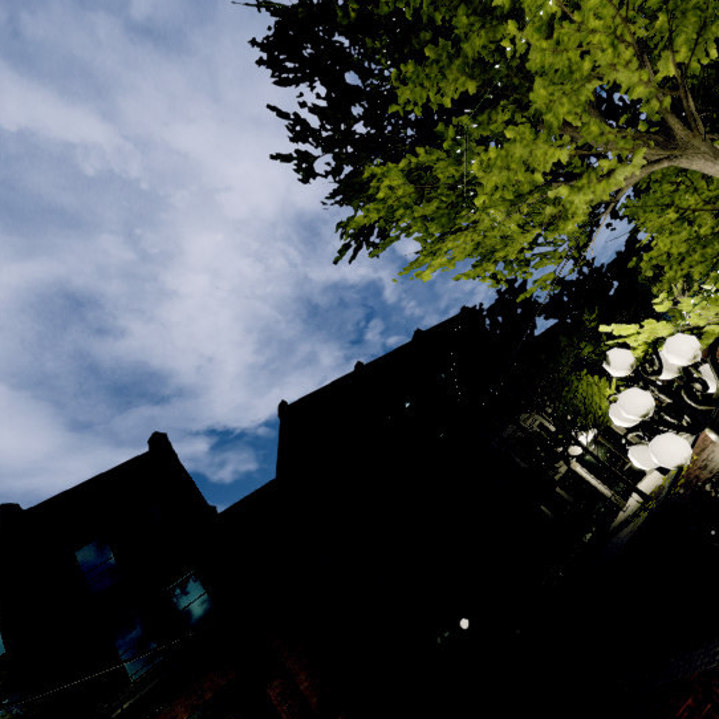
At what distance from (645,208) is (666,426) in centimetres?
364

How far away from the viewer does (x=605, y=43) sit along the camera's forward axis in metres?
3.42

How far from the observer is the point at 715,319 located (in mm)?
4375

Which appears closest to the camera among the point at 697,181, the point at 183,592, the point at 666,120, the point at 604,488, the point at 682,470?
the point at 666,120

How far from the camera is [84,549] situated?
15711mm

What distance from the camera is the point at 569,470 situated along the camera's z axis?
21702 mm

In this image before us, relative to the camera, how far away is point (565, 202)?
3.92 m

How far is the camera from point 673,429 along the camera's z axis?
3.01m

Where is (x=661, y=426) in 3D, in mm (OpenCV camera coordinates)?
(2231, 489, 3011)

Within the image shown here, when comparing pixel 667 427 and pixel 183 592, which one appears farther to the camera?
pixel 183 592

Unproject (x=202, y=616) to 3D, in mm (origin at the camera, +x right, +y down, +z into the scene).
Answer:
(-5122, 8484, 14808)

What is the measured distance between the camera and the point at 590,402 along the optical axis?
18.7 meters

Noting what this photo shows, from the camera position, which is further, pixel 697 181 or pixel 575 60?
pixel 697 181

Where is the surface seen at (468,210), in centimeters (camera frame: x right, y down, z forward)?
(130, -175, 482)

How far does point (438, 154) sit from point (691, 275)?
10.4ft

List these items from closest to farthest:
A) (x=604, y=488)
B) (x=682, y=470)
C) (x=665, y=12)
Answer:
1. (x=665, y=12)
2. (x=682, y=470)
3. (x=604, y=488)

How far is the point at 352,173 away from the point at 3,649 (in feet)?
55.4

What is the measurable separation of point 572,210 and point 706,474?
48.4 feet

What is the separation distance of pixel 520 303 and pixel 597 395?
206 inches

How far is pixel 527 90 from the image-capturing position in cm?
420

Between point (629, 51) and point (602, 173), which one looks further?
point (602, 173)

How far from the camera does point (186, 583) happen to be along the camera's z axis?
15.4 meters

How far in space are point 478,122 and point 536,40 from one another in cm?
103
